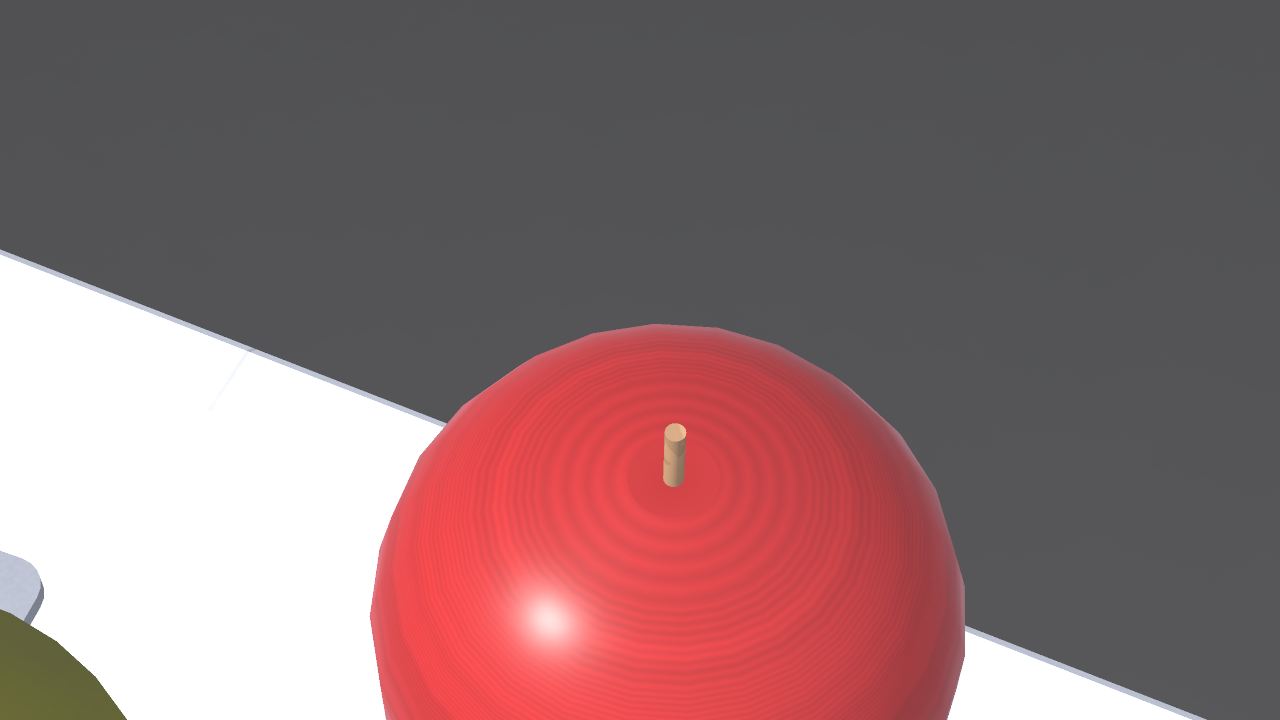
* **3D dist pixel [477, 456] to pixel [996, 501] (cm):** 90.3
* **z offset pixel [640, 312] from pixel [654, 573] (cm):** 95.5
* **pixel [1044, 121] depth (from camera) (cm):** 131.9
